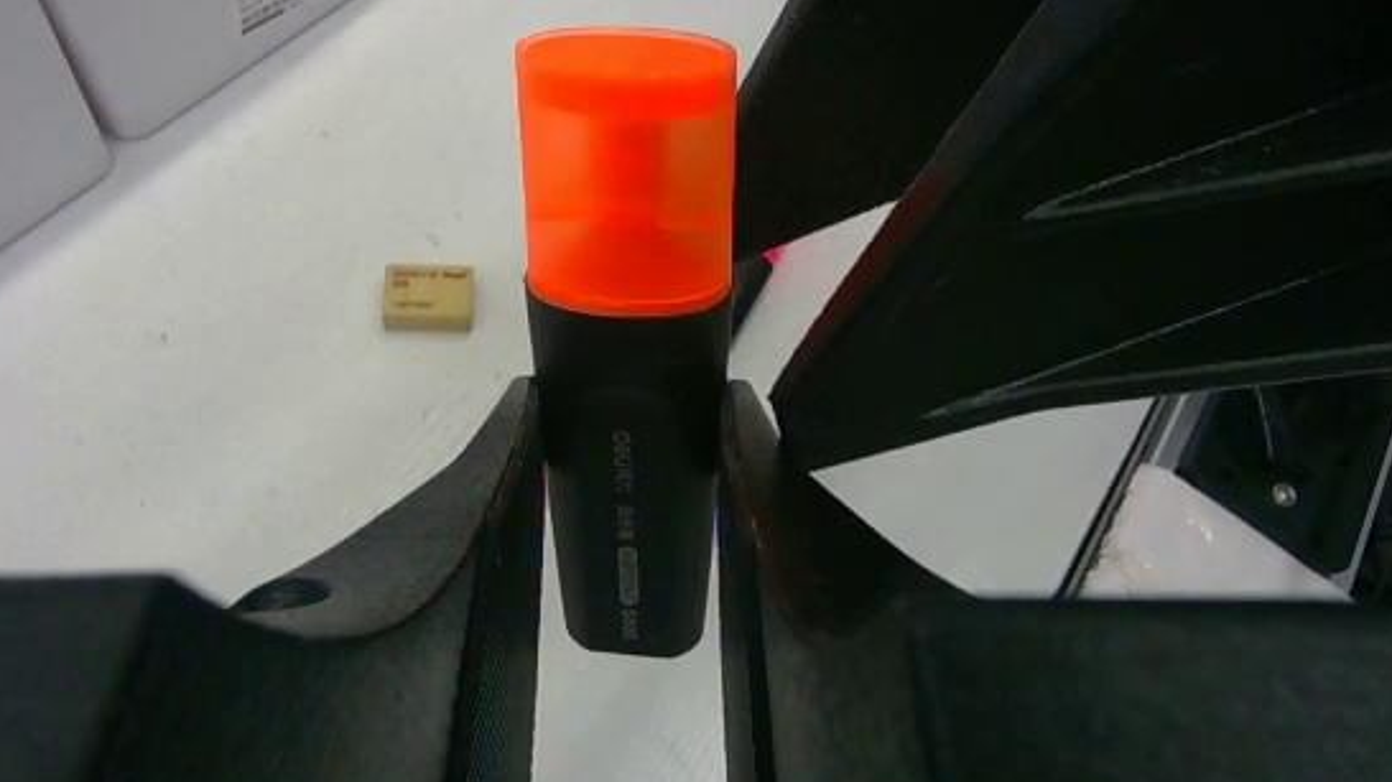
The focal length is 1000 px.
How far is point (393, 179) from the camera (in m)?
0.40
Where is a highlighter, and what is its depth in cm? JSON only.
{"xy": [628, 110], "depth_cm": 11.1}
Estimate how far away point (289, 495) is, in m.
0.33
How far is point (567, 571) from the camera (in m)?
0.15
